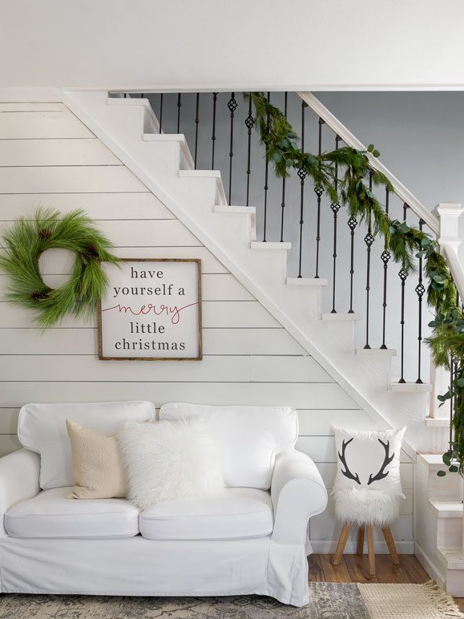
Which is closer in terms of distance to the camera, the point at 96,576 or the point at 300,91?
the point at 96,576

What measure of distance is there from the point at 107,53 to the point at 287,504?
7.72 ft

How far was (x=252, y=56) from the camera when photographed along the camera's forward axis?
321 centimetres

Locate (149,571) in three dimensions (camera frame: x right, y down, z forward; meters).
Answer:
(-0.38, 1.19, 2.90)

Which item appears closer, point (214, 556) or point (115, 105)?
point (214, 556)

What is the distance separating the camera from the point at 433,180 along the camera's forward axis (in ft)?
16.4

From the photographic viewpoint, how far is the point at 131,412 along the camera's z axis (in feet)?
11.4

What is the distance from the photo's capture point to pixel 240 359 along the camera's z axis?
3.70 meters

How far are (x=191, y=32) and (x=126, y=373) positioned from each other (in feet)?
6.12

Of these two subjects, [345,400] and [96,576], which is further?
[345,400]

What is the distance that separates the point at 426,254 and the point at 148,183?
1623 mm

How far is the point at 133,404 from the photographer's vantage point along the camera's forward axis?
3533 mm

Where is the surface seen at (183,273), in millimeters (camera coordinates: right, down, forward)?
(-277, -205, 3700)

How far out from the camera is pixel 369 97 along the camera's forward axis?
16.4ft

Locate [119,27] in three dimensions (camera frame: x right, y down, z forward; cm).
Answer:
(-51, -127, 292)

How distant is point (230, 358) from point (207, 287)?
0.43 meters

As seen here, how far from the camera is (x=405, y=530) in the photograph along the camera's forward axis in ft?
11.9

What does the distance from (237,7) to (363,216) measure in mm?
1417

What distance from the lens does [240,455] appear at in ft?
11.0

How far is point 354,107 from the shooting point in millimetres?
4984

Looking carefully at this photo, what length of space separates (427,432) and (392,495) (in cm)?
50
